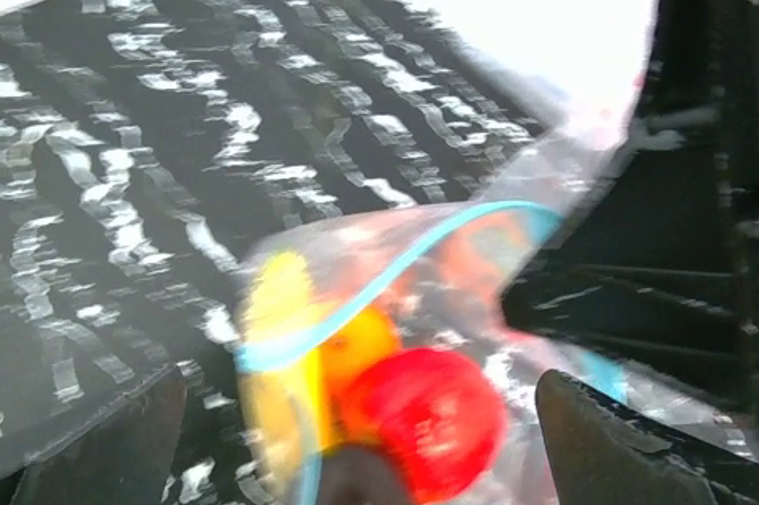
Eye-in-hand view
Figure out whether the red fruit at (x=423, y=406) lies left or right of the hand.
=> Right.
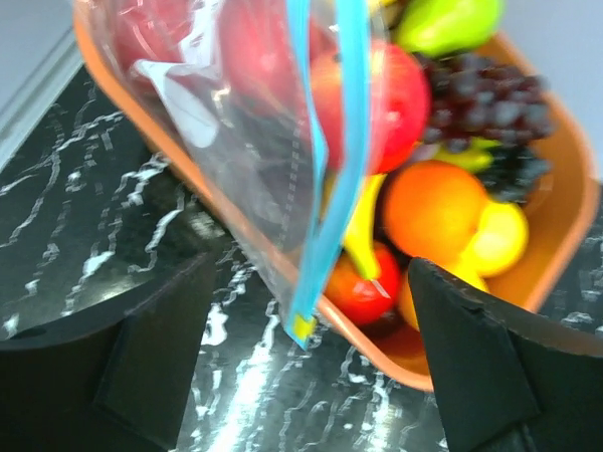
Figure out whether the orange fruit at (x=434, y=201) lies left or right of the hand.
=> Right.
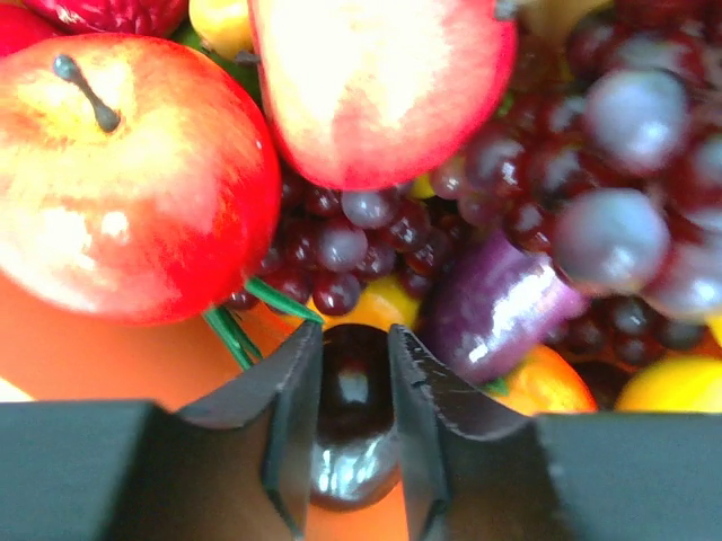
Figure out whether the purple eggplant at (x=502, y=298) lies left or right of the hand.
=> Right.
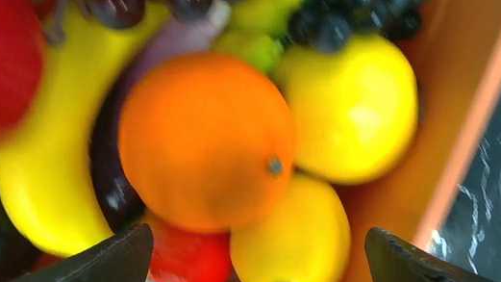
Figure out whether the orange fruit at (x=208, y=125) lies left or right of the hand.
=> Left.
